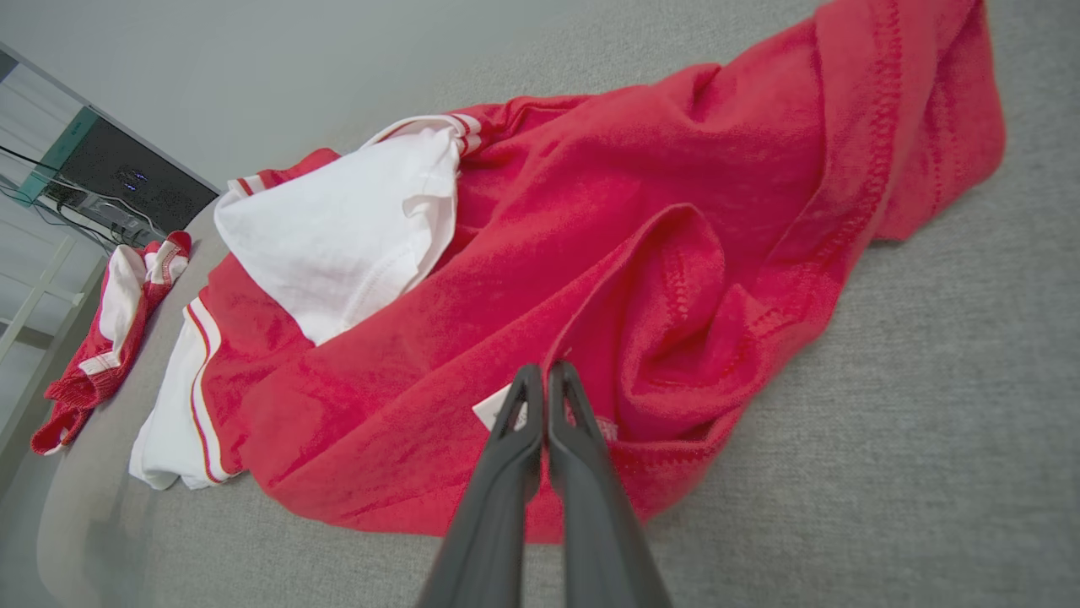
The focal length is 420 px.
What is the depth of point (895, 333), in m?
0.114
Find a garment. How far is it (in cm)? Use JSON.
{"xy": [677, 203], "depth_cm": 11.5}
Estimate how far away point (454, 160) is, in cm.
18.3
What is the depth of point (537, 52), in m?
0.300
